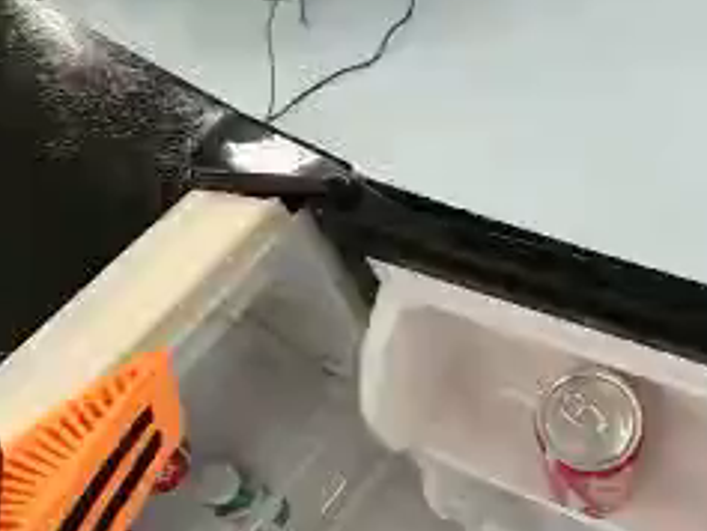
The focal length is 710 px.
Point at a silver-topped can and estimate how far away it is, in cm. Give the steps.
Location: (583, 416)
Edges: (538, 441), (639, 441)
Apparent span = 639 - 538 = 101 px
True span: about 5.1 cm
Depth = focal length * true span / apparent span = 710 * 5.1 / 101 = 35.9 cm
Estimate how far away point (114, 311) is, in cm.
35.3
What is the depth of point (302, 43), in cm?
173.2
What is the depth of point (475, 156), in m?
1.448
